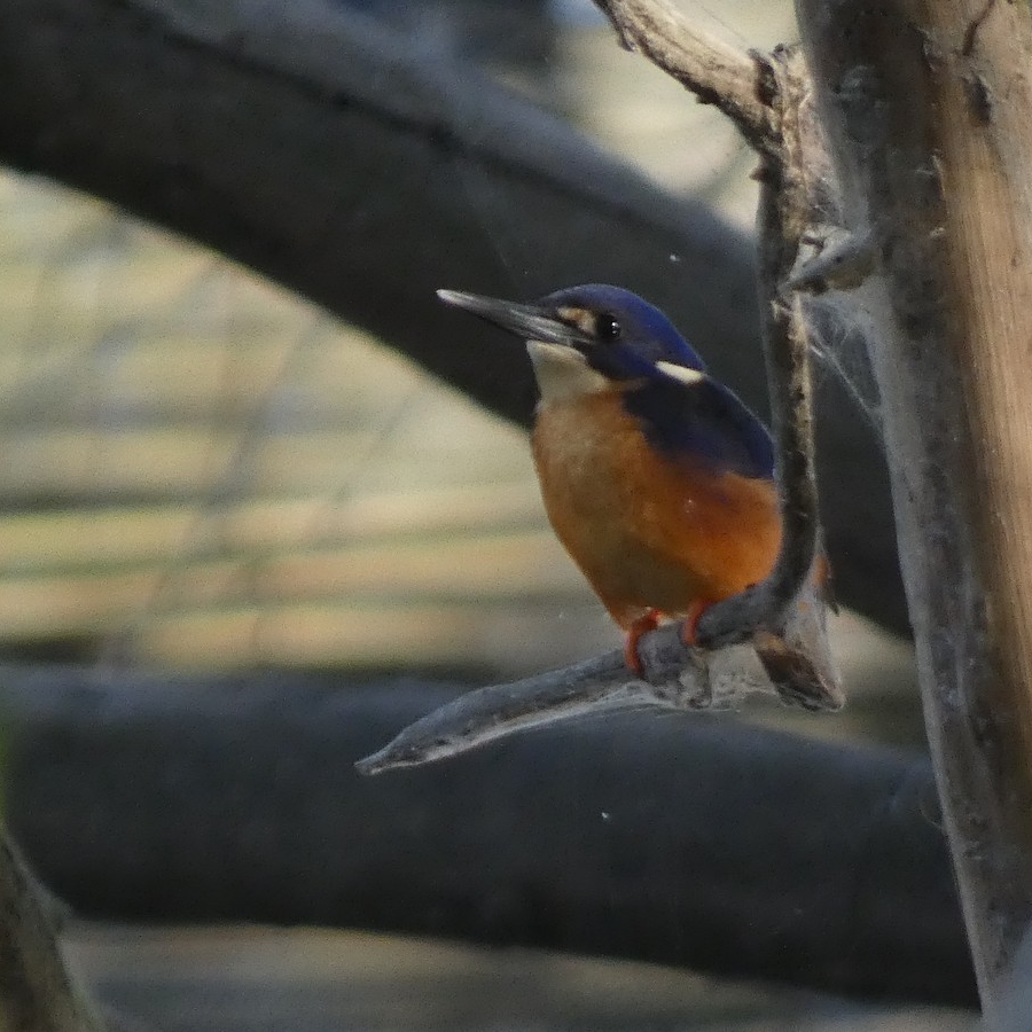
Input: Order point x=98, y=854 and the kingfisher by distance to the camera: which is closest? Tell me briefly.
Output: The nearer one is the kingfisher.
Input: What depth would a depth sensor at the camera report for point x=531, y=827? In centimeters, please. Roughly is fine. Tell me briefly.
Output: Point x=531, y=827 sits about 120 cm away.
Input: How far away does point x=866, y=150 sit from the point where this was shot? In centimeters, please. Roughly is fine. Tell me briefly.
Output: It's 70 cm away.
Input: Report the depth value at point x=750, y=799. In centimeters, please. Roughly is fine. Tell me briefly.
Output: The camera is 115 cm from point x=750, y=799.
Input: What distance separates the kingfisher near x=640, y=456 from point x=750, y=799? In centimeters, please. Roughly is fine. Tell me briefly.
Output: About 25 cm, straight-line.
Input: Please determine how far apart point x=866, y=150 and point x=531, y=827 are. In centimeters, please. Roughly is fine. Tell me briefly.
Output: I'd say 54 cm.
